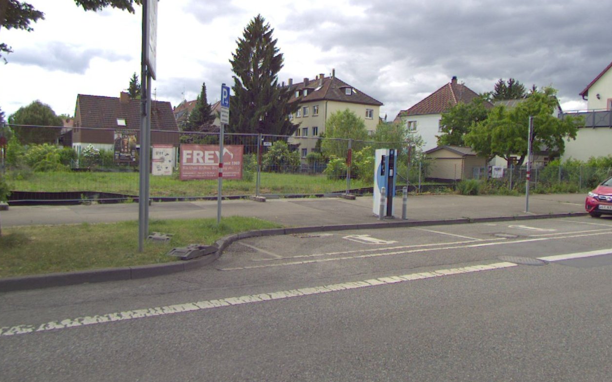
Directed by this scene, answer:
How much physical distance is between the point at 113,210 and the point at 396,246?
6450mm

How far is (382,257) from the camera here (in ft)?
25.7

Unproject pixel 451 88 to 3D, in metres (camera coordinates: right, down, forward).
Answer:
(15.85, -10.95, 54.64)

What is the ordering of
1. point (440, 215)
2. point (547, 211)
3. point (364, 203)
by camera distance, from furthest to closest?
1. point (547, 211)
2. point (364, 203)
3. point (440, 215)

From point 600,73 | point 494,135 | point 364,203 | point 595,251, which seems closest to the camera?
point 595,251

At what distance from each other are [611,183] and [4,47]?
16.7 meters

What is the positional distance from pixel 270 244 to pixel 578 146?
36390mm

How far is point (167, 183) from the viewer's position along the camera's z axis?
24.2 m

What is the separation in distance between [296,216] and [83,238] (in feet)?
17.4

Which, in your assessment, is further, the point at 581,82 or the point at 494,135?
the point at 581,82

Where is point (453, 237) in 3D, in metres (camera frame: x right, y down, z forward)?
(2.93, 0.89, 10.09)

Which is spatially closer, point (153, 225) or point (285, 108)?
point (153, 225)

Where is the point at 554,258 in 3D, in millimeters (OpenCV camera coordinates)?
(4025, 1048, 8390)

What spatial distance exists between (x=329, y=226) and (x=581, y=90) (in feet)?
123

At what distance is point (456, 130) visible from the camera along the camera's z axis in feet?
136

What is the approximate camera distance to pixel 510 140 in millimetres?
34222

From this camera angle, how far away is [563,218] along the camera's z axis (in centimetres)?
1445

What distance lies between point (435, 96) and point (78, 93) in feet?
133

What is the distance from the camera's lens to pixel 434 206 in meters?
15.2

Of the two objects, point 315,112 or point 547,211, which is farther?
point 315,112

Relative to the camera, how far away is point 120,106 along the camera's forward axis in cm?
5450

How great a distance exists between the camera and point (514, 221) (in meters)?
13.4

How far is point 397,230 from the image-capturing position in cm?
1085
